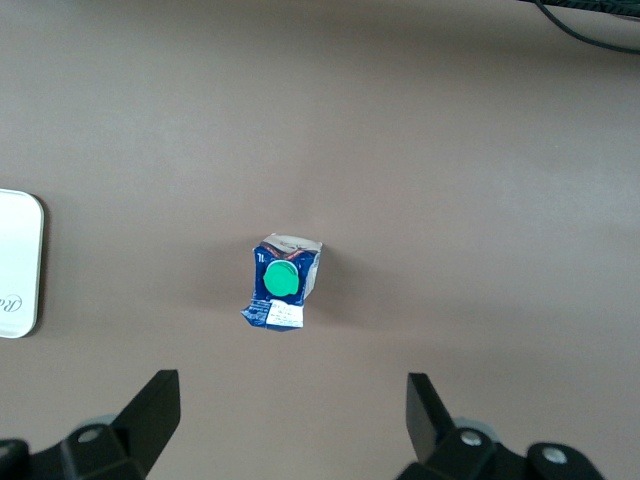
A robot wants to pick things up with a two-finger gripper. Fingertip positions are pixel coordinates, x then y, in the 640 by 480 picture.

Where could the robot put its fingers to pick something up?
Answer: [[246, 280], [317, 293]]

